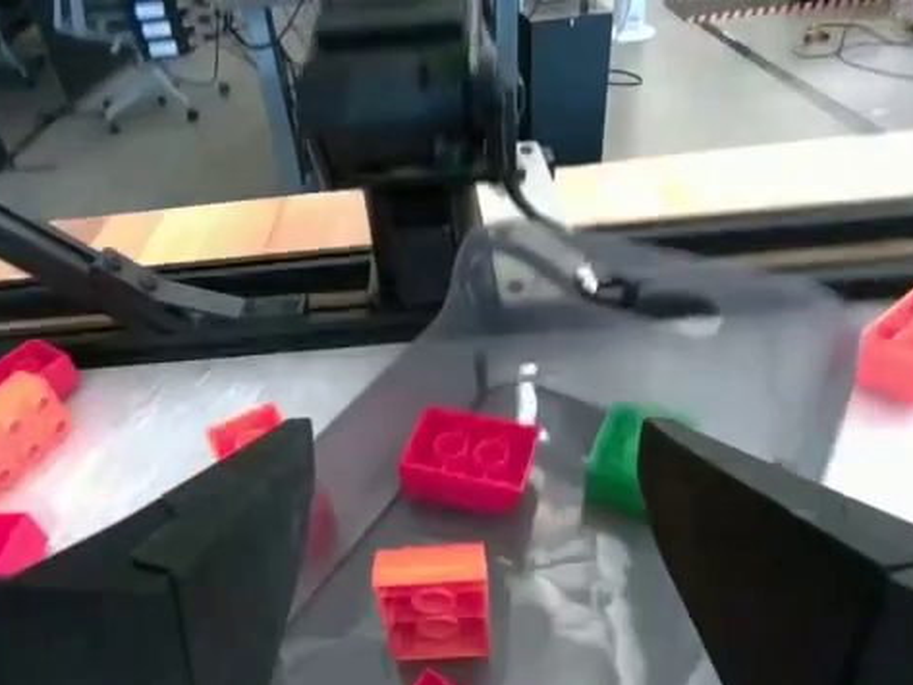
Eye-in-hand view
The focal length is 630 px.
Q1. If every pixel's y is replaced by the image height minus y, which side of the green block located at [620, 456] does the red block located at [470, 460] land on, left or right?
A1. Left

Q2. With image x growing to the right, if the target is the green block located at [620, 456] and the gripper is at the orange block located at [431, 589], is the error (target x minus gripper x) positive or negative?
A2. Positive

